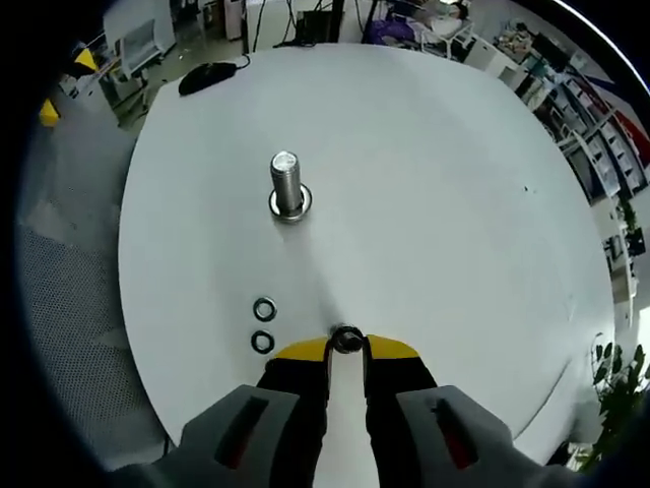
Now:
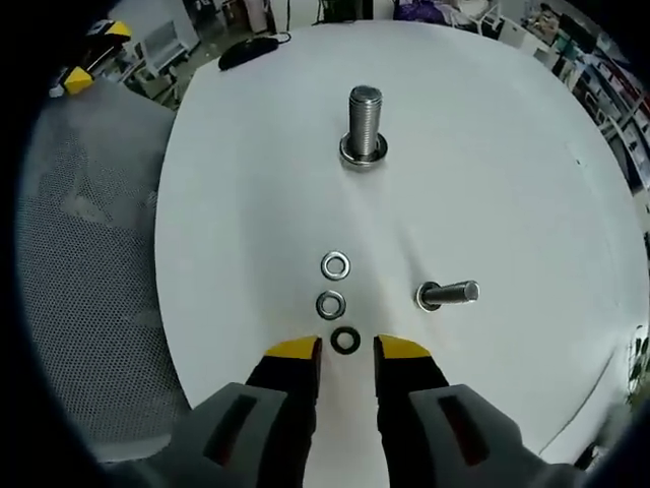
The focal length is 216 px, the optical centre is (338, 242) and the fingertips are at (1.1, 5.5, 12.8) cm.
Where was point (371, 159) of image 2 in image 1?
[295, 213]
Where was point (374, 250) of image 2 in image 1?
[297, 296]
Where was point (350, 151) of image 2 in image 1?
[277, 207]
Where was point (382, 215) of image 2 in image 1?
[305, 264]
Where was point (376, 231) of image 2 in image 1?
[299, 279]
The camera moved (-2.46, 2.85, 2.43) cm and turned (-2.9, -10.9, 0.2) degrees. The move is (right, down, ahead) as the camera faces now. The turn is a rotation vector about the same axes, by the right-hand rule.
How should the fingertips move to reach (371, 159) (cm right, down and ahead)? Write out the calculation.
In image 1: (295, 213)
Lens distortion: too large to triangulate
Estimated depth ~ 14.6 cm
Right of the camera ~ 2.4 cm
Down from the camera ~ -6.0 cm
From the fingertips = (right, down, depth) - fingertips = (2.4, -6.0, 14.6) - (1.1, 5.5, 12.8) = (1.3, -11.5, 1.8) cm
Between the fingers? no
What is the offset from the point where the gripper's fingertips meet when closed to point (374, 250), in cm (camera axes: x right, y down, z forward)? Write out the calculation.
In image 1: (297, 296)
Lens distortion: small
With the camera's turn undone = (297, 296) rotated by (2.9, 10.9, -0.2) degrees = (339, 284)
Shift in x = 339 - 374 = -35 px
Pixels from centre = 339 - 338 = 1 px
Depth = (focal length * move right - pixels from centre * move ahead) / shift = (216 * (-2.46) - 1 * 2.43) / (-35) = (-531.36 - 2.43) / (-35) = -533.79 / (-35) = 15.3 cm
Right of the camera = (x - centre x) * depth / focal length = (374 - 338) * 15.3 / 216 = 2.6 cm
Down from the camera = (y - centre y) * depth / focal length = (250 - 242) * 15.3 / 216 = 0.6 cm
From the fingertips = (right, down, depth) - fingertips = (2.6, 0.6, 15.3) - (1.1, 5.5, 12.8) = (1.5, -4.9, 2.5) cm
Between the fingers? no
